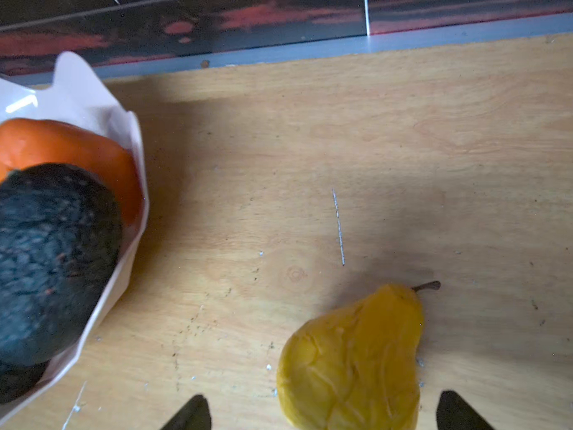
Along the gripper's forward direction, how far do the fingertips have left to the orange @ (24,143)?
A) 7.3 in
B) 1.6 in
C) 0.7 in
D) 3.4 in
D)
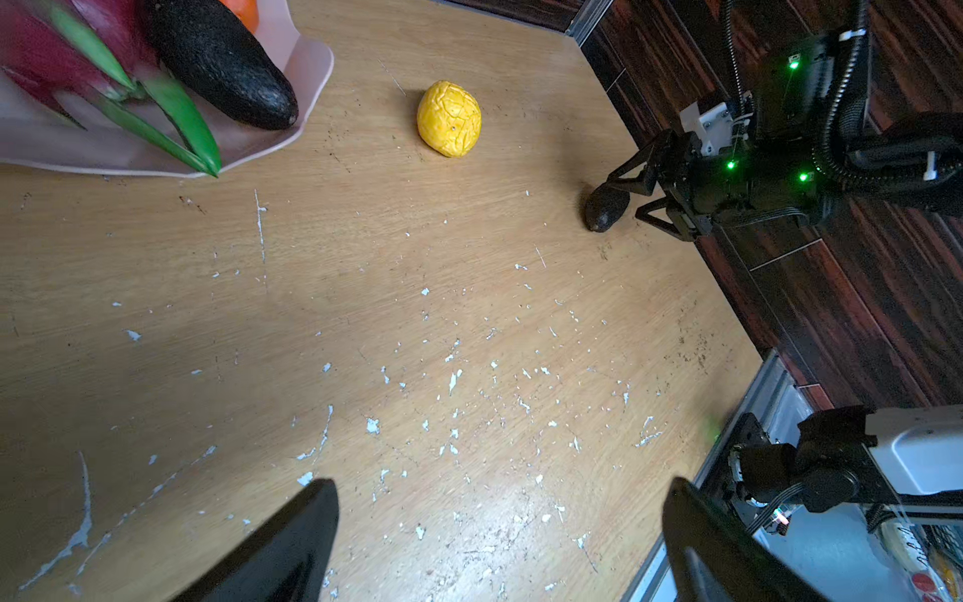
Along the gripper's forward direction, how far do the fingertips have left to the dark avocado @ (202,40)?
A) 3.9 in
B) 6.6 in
B)
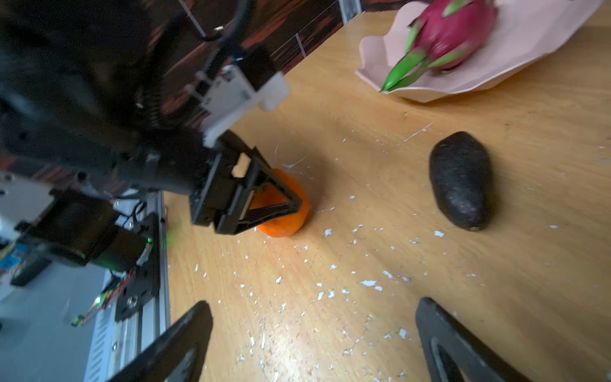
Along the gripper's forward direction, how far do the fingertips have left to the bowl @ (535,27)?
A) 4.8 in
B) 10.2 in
B)
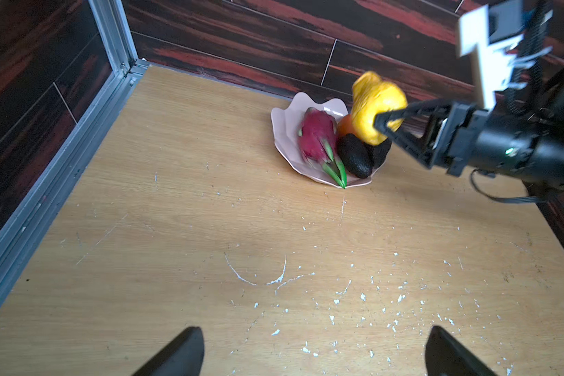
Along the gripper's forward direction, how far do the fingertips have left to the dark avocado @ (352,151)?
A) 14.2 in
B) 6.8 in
A)
